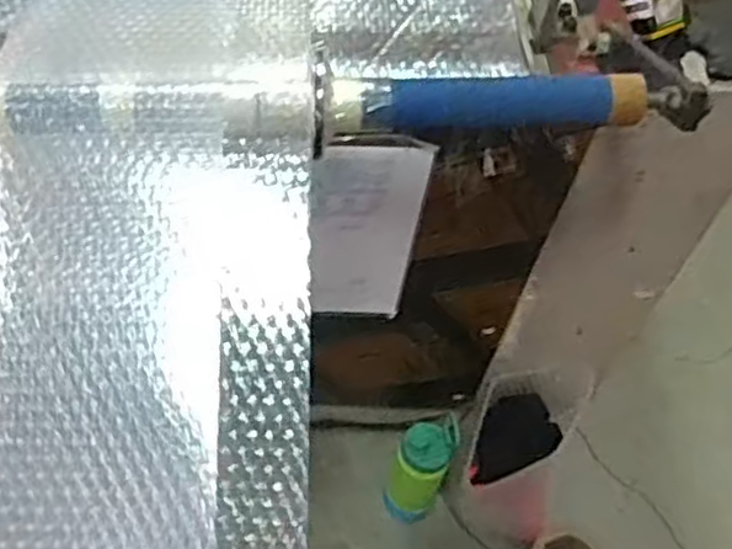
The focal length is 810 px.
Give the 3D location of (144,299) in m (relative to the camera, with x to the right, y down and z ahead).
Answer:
(-0.148, 0.017, 0.526)

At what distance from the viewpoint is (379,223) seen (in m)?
0.84

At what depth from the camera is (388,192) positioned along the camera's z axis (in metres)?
0.81

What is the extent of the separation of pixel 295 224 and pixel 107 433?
18.7cm

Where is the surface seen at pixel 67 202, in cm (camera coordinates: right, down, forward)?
(-20.3, -4.9, 53.1)

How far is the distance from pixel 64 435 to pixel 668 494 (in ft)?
3.53

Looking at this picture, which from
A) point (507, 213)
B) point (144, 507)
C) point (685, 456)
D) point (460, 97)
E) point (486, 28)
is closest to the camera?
point (144, 507)

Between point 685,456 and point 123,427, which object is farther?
point 685,456

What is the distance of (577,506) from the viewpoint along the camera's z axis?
4.355ft

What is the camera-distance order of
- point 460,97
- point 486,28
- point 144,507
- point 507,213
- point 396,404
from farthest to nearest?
1. point 396,404
2. point 507,213
3. point 486,28
4. point 460,97
5. point 144,507

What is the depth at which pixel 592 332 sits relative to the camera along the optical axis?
1.11 meters

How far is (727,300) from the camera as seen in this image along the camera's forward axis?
151.8 cm

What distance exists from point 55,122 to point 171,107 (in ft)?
0.27

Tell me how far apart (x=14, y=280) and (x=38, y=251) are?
2.5cm

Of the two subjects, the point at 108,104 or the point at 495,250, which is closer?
the point at 108,104

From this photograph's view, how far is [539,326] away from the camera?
1069 millimetres

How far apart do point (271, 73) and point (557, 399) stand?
0.75 m

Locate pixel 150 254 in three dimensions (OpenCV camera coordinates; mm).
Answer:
(-145, -14, 532)

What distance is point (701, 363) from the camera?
148.9 cm

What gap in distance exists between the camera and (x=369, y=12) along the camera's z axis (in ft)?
2.52

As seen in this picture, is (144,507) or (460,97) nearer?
(144,507)

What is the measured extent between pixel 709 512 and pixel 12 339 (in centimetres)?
115.0

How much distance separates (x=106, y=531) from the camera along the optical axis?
511mm
